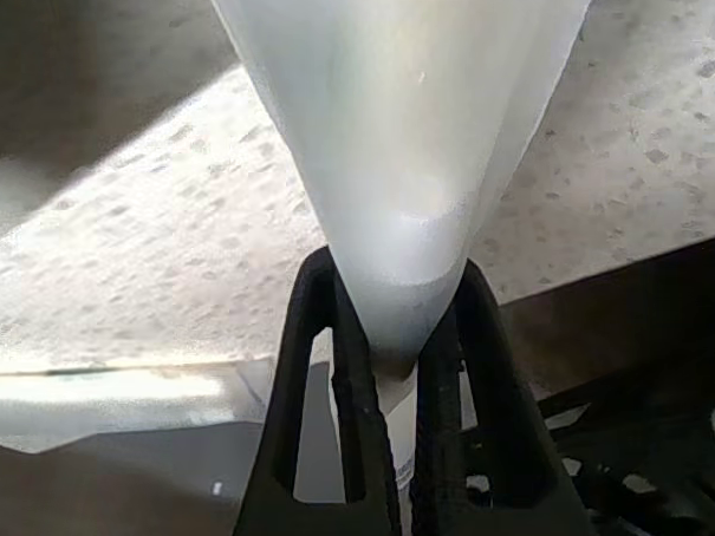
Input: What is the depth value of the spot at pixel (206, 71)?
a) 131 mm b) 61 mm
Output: a
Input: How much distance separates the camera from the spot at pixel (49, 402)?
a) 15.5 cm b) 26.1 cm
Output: b
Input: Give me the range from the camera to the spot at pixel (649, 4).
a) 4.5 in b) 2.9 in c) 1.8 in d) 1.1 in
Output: a
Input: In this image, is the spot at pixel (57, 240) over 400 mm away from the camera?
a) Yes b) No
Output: b
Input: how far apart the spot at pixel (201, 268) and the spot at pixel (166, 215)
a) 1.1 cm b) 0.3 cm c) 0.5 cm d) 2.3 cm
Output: d
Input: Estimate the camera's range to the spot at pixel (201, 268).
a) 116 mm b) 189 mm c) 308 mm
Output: b
